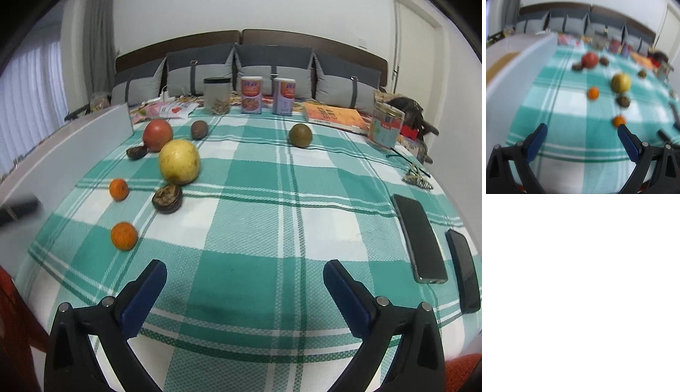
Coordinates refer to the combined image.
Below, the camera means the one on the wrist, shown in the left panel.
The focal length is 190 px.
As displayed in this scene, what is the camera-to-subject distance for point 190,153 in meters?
0.227

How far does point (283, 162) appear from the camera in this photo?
301 mm

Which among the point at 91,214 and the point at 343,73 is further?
the point at 343,73

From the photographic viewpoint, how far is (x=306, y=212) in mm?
216

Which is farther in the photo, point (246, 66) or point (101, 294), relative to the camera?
point (246, 66)

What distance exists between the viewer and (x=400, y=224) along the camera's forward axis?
0.196 meters

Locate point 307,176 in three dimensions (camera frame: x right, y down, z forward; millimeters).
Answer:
(99, -48, 272)

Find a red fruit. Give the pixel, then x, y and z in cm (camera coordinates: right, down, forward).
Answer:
(157, 134), at (-16.2, -13.8, 30.5)

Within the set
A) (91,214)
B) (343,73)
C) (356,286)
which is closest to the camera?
(356,286)

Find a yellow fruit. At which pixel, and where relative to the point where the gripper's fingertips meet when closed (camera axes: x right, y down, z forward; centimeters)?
(180, 162), offset (-8.1, -9.4, 8.9)

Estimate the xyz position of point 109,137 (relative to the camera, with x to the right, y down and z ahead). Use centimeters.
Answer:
(-32.8, -17.1, 34.0)

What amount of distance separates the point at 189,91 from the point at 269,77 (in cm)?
58.3

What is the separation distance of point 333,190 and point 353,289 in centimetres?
20.2

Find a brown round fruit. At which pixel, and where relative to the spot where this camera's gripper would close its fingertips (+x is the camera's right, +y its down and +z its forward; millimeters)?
[198,129], offset (-92, -196, 223)

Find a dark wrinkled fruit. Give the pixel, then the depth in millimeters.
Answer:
[167, 198], 206 millimeters

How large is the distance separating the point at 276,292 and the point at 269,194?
5.12 inches

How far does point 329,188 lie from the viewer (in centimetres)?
25.0

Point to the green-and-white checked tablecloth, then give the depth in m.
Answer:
(253, 211), 0.217 m

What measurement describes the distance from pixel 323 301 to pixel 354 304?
84mm

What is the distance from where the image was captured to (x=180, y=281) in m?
0.153

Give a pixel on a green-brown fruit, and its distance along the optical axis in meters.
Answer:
(301, 135), 0.325 meters

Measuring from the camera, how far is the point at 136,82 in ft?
3.547

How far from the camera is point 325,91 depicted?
1037 mm
